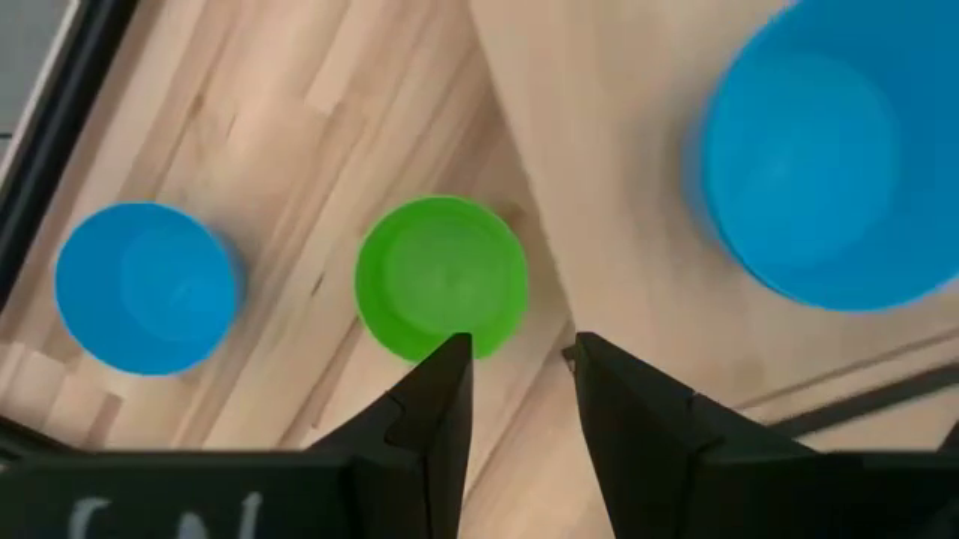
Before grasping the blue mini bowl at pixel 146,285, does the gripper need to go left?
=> Yes.
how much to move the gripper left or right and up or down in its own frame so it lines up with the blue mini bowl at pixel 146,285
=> Left by 24.7 cm, then down by 6.7 cm.
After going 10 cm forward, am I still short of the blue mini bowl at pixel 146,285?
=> Yes.
